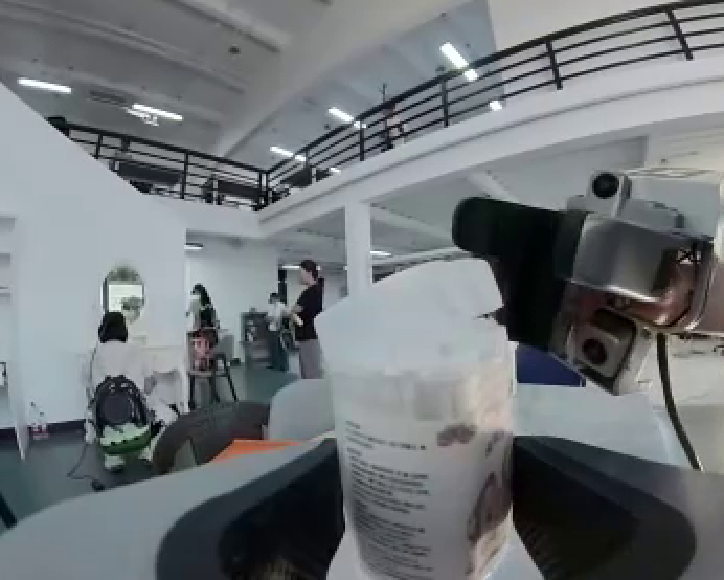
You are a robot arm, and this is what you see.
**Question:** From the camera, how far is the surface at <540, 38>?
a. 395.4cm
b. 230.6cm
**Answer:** b

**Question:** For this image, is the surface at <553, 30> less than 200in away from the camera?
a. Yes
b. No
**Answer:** a

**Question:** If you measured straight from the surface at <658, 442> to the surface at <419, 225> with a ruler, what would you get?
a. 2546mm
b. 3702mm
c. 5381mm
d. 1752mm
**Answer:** c

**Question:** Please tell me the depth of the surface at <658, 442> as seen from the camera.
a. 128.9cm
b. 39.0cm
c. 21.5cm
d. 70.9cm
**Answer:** b

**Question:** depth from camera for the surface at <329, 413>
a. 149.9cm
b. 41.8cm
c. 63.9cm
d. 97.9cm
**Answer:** d

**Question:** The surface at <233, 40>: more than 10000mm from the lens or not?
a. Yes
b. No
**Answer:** b

